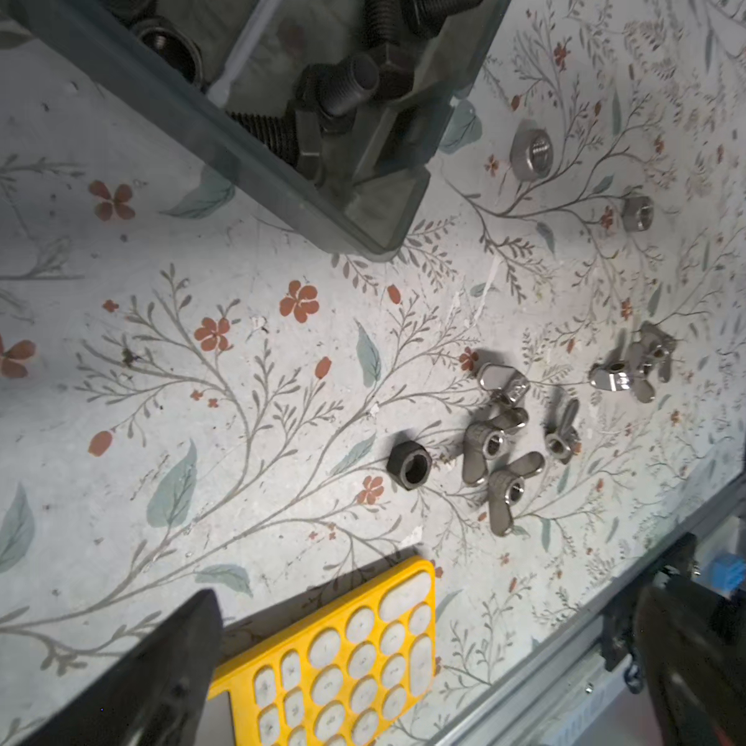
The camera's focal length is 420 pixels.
1. From the camera's view, to which side is the gripper displaced from the yellow calculator, right or left?
Right.
2. Picture a shutter sliding down over the image from the top. Which gets covered first: the yellow calculator or the hex nut @ (409, 464)?
The hex nut.
